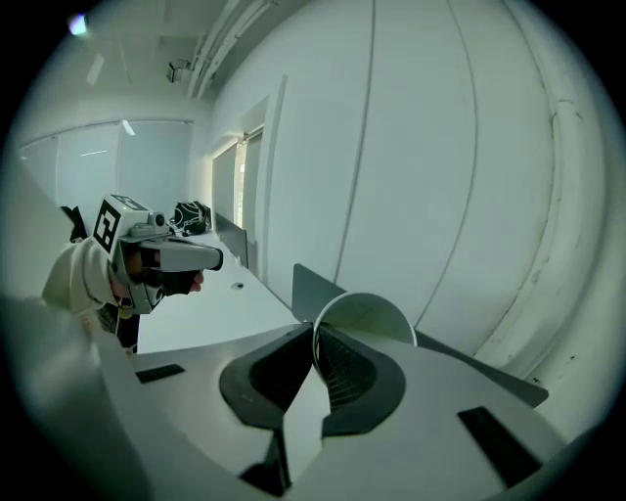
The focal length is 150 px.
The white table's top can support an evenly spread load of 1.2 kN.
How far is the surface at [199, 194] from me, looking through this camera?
about 199.9 cm
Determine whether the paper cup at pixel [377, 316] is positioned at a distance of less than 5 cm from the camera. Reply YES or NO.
NO
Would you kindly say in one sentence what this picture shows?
It is a fisheye view from a gripper at a pale, round-rimmed object, with a person's hand holding a second gripper device on the left in a white room.
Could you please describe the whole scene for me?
A gripper with black ridged fingers is at a round, pale, cup-like object near a white table in a white-walled room. To the left, a hand holds another gripper device with a black-and-white square marker on it. Pale panels line the far wall, and pipes run along the ceiling.
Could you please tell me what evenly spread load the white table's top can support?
1.2 kN
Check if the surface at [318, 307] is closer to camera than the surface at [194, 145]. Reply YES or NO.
YES
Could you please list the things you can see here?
Black gripper fingers, a pale round-rimmed object, a white table, a hand-held device with a square marker, a hand, white walls and ceiling pipes.
